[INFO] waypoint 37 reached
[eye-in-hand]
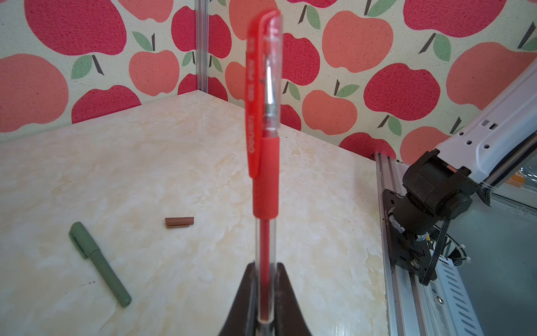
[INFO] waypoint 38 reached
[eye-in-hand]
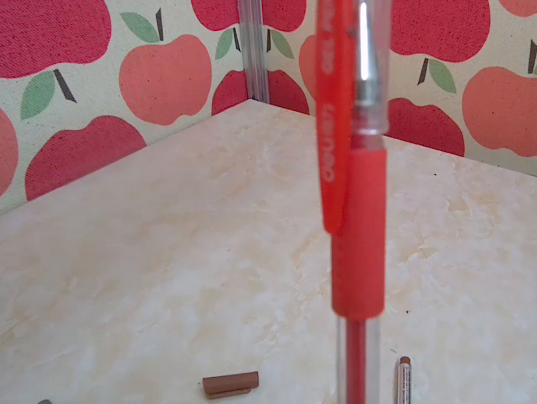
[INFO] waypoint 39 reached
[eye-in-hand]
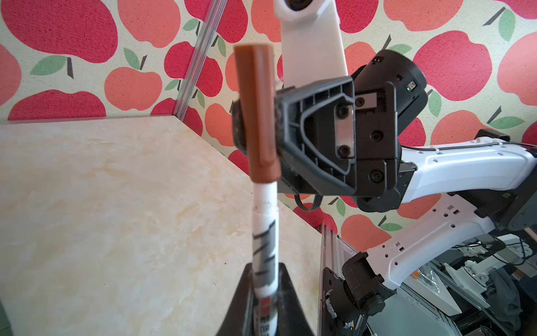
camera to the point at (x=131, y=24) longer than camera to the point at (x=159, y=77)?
No.
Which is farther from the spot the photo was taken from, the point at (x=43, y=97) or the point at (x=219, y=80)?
The point at (x=219, y=80).
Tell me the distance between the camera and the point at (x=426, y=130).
About 55.8 cm.
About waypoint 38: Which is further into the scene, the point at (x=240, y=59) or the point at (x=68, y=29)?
The point at (x=240, y=59).
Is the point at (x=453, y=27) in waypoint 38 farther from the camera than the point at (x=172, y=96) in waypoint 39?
No.
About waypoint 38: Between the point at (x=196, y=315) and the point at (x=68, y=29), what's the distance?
About 43.4 cm.
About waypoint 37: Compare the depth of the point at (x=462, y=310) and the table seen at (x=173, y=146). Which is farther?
The table seen at (x=173, y=146).
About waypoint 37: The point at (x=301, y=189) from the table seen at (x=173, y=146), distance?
About 31.8 cm.
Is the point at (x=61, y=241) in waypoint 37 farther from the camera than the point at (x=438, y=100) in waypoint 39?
No.
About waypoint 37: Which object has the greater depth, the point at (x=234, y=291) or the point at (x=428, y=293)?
The point at (x=428, y=293).
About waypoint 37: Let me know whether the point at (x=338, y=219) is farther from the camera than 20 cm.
Yes.
